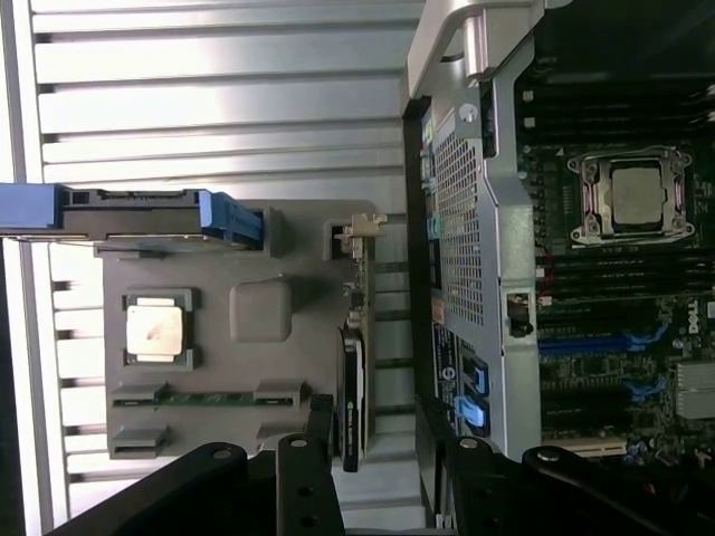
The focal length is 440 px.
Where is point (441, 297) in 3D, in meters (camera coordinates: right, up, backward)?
(0.061, -0.017, -0.315)

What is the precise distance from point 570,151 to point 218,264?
0.29m

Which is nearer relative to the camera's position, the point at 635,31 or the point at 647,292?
the point at 635,31

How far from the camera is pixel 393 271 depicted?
364 millimetres

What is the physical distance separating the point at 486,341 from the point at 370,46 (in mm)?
266

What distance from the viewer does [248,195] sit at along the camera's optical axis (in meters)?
0.36

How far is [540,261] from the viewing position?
347mm

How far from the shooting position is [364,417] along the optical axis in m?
0.29

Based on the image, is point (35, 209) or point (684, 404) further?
point (684, 404)

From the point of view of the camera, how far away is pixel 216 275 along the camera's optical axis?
0.35 m

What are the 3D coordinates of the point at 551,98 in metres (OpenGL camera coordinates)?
(0.153, 0.137, -0.343)

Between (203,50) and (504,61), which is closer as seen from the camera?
(504,61)

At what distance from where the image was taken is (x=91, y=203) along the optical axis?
0.20 meters

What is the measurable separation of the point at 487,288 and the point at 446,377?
0.15m

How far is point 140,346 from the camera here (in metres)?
0.34

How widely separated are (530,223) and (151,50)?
1.096 feet

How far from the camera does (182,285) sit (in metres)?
0.35

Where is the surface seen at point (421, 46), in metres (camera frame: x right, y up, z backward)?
(0.039, 0.136, -0.261)

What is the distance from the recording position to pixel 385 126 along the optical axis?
0.36m

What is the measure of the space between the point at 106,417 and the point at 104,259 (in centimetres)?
12.8

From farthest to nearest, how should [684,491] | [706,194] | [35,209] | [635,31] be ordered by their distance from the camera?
[706,194] > [684,491] > [635,31] > [35,209]

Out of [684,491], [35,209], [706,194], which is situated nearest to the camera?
[35,209]

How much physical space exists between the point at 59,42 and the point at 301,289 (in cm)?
28.2
